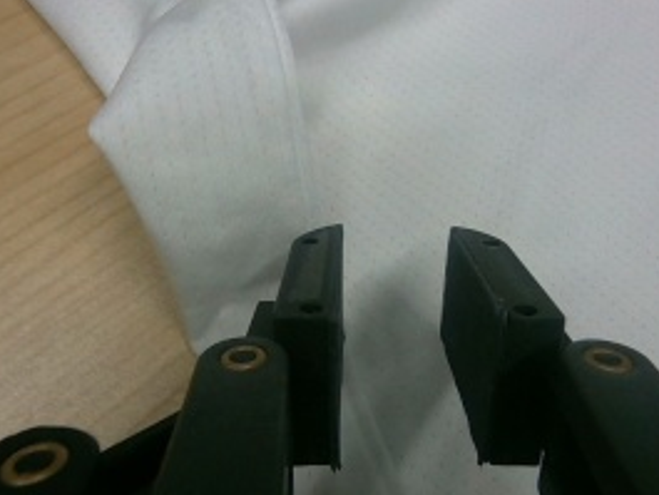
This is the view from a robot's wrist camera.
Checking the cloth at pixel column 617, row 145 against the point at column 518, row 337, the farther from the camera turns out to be the cloth at pixel column 617, row 145.
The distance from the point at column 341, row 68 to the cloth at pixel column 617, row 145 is 75 millimeters.
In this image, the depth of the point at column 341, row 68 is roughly 140 millimeters.
